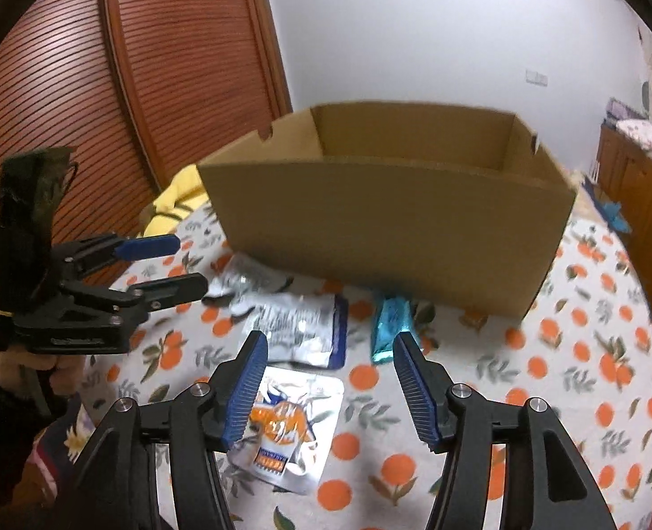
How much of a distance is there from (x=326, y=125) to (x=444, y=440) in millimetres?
423

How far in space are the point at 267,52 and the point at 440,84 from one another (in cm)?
125.7

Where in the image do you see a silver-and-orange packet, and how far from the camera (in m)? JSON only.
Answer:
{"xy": [288, 421], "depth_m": 0.153}

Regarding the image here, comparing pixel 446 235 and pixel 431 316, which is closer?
pixel 446 235

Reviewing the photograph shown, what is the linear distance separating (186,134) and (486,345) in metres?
1.014

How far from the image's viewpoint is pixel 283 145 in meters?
0.339

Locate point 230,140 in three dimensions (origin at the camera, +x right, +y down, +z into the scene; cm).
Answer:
(-39.2, -50.5, 99.1)

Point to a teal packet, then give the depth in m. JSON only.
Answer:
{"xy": [391, 327], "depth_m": 0.198}

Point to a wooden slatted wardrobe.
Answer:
(92,104)

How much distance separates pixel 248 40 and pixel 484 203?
1301mm

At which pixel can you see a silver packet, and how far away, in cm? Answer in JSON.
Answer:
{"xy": [301, 327], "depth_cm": 20.6}

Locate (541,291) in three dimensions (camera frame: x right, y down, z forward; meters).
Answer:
(0.205, 0.025, 0.202)

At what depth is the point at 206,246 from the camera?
1.154 feet

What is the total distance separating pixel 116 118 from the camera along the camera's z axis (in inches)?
22.31

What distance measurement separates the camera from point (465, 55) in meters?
1.290

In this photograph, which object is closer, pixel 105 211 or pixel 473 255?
pixel 473 255

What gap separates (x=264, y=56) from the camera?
3.237 ft

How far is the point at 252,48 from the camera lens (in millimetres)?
929

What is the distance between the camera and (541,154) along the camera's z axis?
162mm

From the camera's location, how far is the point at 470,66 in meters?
1.331

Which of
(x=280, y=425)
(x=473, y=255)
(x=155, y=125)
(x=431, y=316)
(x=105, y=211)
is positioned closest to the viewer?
(x=280, y=425)
